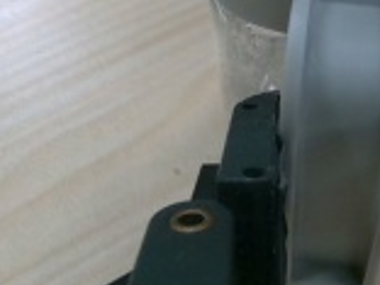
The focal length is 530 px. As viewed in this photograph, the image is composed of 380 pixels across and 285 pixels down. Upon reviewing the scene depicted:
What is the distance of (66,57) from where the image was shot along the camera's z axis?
214mm

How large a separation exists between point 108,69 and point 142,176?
0.052 m

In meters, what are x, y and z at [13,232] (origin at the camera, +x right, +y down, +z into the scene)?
(-0.051, 0.026, 0.172)

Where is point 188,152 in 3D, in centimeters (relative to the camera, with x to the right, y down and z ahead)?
(0.0, 0.3, 18.0)

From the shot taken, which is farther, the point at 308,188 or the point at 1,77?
the point at 1,77

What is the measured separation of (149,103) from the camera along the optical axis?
0.195 metres

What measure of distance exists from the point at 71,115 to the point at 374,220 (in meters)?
0.130

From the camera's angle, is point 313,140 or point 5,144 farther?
point 5,144

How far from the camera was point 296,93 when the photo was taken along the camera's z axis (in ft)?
0.265

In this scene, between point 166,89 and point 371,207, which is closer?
point 371,207

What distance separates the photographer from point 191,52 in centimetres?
20.8

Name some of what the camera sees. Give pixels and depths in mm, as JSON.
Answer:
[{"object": "grey handle", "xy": [349, 159], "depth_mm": 86}]

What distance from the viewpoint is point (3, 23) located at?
0.755 feet

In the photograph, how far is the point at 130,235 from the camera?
165 millimetres

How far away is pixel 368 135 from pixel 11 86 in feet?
0.516

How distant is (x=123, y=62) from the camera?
20.9 cm

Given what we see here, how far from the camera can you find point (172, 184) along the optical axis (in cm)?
17.4

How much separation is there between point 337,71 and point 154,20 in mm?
151
